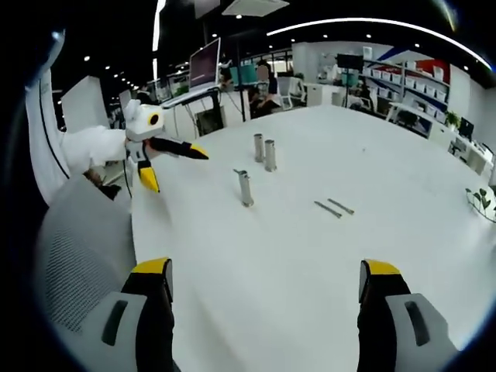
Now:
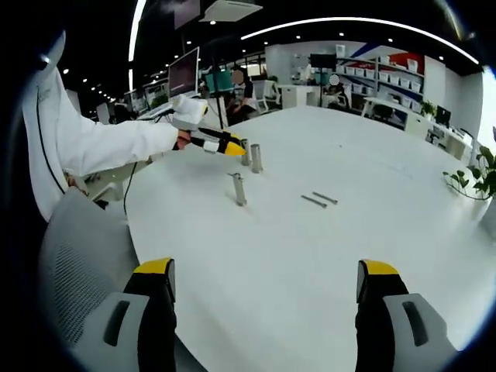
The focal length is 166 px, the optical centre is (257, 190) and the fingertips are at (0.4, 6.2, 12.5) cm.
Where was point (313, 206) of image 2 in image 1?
[326, 214]
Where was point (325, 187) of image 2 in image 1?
[341, 194]
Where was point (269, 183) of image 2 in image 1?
[281, 183]
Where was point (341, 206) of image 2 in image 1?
[356, 217]
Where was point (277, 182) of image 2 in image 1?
[289, 183]
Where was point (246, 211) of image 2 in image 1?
[253, 212]
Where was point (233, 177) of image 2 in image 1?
[239, 175]
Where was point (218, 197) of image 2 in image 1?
[226, 194]
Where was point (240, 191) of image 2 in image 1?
[246, 191]
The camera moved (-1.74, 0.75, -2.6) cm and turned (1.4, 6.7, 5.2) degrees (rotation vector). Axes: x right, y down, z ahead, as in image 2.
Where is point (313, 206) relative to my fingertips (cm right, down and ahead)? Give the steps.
In image 1: (326, 214)
Lens distortion: small
With the camera's turn undone = (326, 214) rotated by (-1.4, -6.7, -5.2) degrees = (306, 212)
Parallax in x = 306 - 313 = -7 px, too small to triangulate
Estimated depth ≈ 27.8 cm
Right of the camera ≈ 9.9 cm
Down from the camera ≈ 2.8 cm
From the fingertips = (right, down, depth) - fingertips = (9.9, 2.8, 27.8) - (0.4, 6.2, 12.5) = (9.5, -3.4, 15.3) cm
Between the fingers? no
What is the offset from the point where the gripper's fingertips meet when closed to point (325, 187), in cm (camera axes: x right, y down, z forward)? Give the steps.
In image 1: (341, 194)
Lens distortion: small
With the camera's turn undone = (341, 194) rotated by (-1.4, -6.7, -5.2) degrees = (318, 191)
Parallax in x = 318 - 325 = -7 px, too small to triangulate
Estimated depth ≈ 31.3 cm
Right of the camera ≈ 13.6 cm
Down from the camera ≈ -0.5 cm
From the fingertips = (right, down, depth) - fingertips = (13.6, -0.5, 31.3) - (0.4, 6.2, 12.5) = (13.2, -6.7, 18.8) cm
Between the fingers? no
